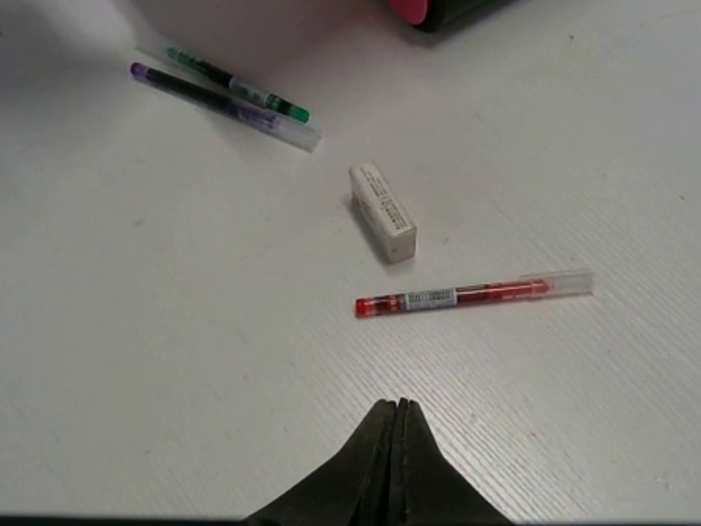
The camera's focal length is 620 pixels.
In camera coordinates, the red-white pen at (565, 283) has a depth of 36.3 centimeters.
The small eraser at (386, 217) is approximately 2.4 centimeters in width.
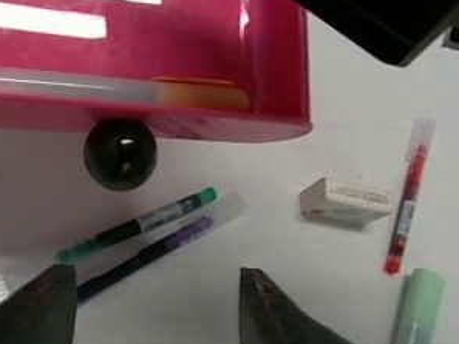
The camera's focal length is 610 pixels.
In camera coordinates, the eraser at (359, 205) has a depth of 40.4 centimeters.
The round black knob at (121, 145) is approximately 2.9 centimeters in width.
